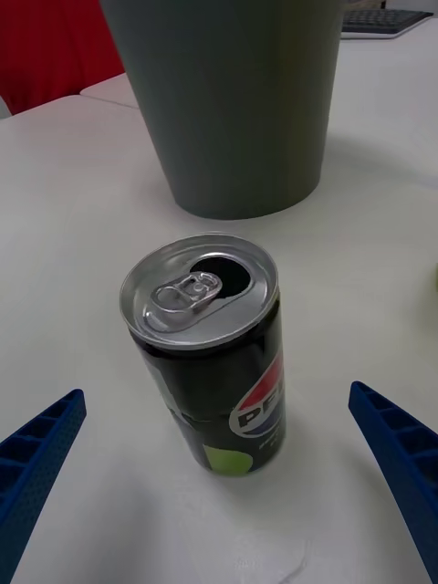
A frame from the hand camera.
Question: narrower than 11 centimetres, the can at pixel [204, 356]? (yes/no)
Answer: yes

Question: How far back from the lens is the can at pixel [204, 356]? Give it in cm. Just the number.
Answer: 10.2

